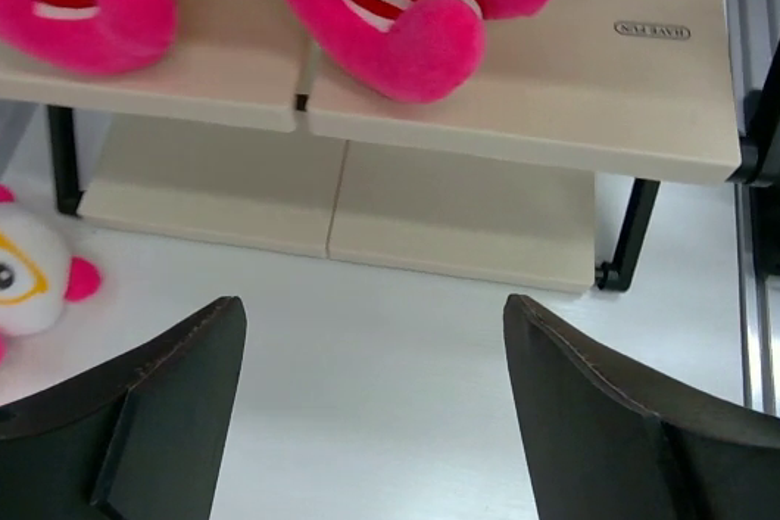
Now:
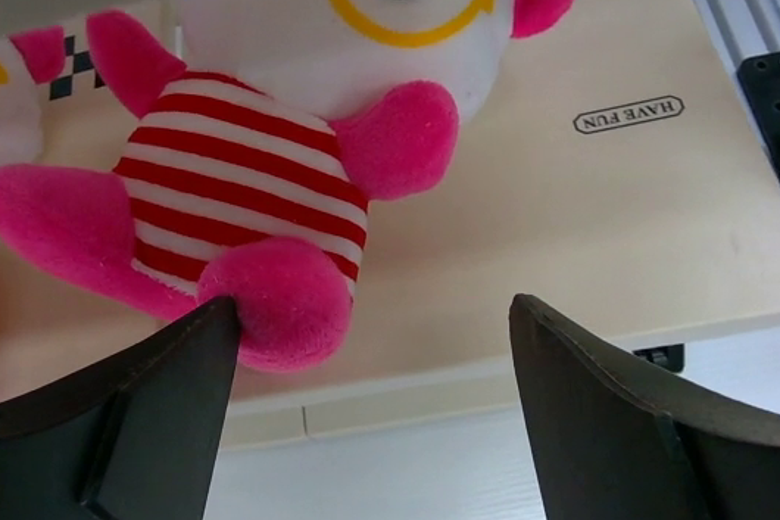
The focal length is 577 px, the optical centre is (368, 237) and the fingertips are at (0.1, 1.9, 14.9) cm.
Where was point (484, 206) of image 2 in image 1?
[546, 56]
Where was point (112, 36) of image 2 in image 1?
out of view
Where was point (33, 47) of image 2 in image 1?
out of view
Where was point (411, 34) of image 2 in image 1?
out of view
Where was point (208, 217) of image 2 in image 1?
out of view
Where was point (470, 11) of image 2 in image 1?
out of view
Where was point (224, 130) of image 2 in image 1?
out of view
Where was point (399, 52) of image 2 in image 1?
out of view
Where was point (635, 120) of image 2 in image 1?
[655, 35]
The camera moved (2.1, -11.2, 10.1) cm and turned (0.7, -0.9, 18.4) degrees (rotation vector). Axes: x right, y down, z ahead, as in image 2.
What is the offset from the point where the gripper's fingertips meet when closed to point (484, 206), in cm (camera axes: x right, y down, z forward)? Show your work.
In image 1: (546, 56)
Lens distortion: small
Corrected for the turn = (546, 56) rotated by (-0.7, 0.9, -18.4) degrees = (490, 15)
Parallax in y = 15 − 206 = -191 px
Pixels from centre = 15 − 237 = -222 px
Depth = (focal length × move down − pixels from centre × move ahead) ÷ parallax = (577 × (-11.2) − (-222) × 10.1) ÷ (-191) = (-6462.4 − (-2242.2)) ÷ (-191) = -4220.2 ÷ (-191) = 22.1 cm
Right of the camera = (x − centre x) × depth ÷ focal length = (484 − 368) × 22.1 ÷ 577 = 4.4 cm
Down from the camera = (y − centre y) × depth ÷ focal length = (206 − 237) × 22.1 ÷ 577 = -1.2 cm
Offset = (right, down, depth) − fingertips = (4.4, -1.2, 22.1) − (0.1, 1.9, 14.9) = (4.3, -3.1, 7.2) cm
Between the fingers? no
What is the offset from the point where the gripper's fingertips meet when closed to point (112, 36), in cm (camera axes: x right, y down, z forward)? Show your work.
In image 1: out of view, so can't triangulate
Estimated depth ≈ 19.2 cm
Right of the camera = (x − centre x) × depth ÷ focal length = (112 − 368) × 19.2 ÷ 577 = -8.5 cm
Down from the camera = (y − centre y) × depth ÷ focal length = (36 − 237) × 19.2 ÷ 577 = -6.7 cm
Offset = (right, down, depth) − fingertips = (-8.5, -6.7, 19.2) − (0.1, 1.9, 14.9) = (-8.6, -8.6, 4.3) cm
Between the fingers? no
